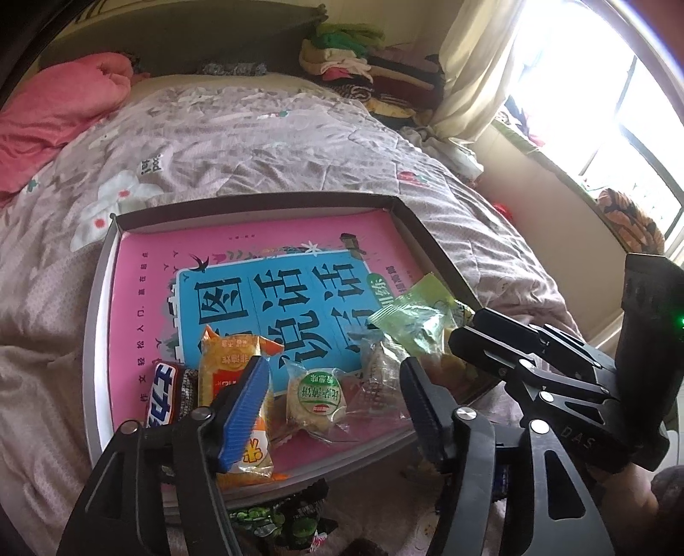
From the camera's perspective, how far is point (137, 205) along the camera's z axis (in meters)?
0.215

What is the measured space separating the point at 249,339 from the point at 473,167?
1460mm

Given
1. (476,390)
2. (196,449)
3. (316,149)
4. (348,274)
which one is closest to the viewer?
(196,449)

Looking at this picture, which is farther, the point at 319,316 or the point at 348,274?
the point at 348,274

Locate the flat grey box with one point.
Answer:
[92,342]

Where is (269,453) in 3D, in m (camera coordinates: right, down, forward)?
(-0.034, 0.080, 0.111)

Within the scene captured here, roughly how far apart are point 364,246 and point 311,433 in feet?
0.598

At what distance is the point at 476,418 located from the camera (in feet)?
0.225

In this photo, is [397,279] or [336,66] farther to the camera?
[336,66]

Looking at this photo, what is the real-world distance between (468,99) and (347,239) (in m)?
1.645

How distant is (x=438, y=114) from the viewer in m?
1.326

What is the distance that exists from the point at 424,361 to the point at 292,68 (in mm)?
1928

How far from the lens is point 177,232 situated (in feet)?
0.671

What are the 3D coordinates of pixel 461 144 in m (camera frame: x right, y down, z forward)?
(0.692, -0.820, 1.179)

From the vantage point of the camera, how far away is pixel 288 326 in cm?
18.5

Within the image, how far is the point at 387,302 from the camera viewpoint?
224 mm

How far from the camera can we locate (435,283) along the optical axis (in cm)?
20.7

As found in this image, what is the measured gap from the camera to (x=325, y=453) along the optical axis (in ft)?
0.454
